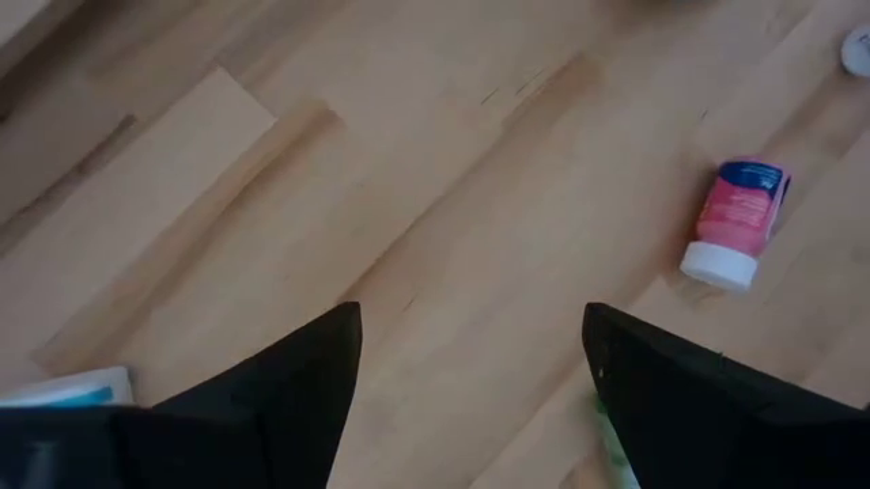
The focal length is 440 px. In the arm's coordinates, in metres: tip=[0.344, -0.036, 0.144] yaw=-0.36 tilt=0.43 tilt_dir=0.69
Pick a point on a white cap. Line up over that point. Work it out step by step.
White cap: at (723, 266)
Going straight down, the gripper lands at: (398, 288)
Offset right in the image ~ 0.185 m
Offset up in the image ~ 0.011 m
Image right, in the arm's axes = (cos(yaw), sin(yaw)) = (cos(-0.36), sin(-0.36)) = (0.936, -0.352)
Image up, in the arm's axes = (-sin(yaw), cos(yaw)) = (0.352, 0.936)
Move = offset right * image right + offset up * image up = 0.185 * (0.936, -0.352) + 0.011 * (0.352, 0.936) = (0.177, -0.055) m
New position = tip + move = (0.344, -0.036) + (0.177, -0.055) = (0.521, -0.091) m
Distance to move = sqrt(0.177**2 + (-0.055)**2) = 0.185 m
Lined up already (within 0.02 m)? 0.185 >= 0.02, so no
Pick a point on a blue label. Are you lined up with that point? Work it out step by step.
Blue label: at (744, 174)
Going straight down, the gripper lands at: (398, 288)
Offset right in the image ~ 0.201 m
Offset up in the image ~ 0.066 m
Image right, in the arm's axes = (cos(yaw), sin(yaw)) = (cos(-0.36), sin(-0.36)) = (0.936, -0.352)
Image up, in the arm's axes = (-sin(yaw), cos(yaw)) = (0.352, 0.936)
Move = offset right * image right + offset up * image up = 0.201 * (0.936, -0.352) + 0.066 * (0.352, 0.936) = (0.211, -0.009) m
New position = tip + move = (0.344, -0.036) + (0.211, -0.009) = (0.555, -0.045) m
Distance to move = sqrt(0.211**2 + (-0.009)**2) = 0.211 m
Lined up (within 0.02 m)? 0.211 >= 0.02, so no
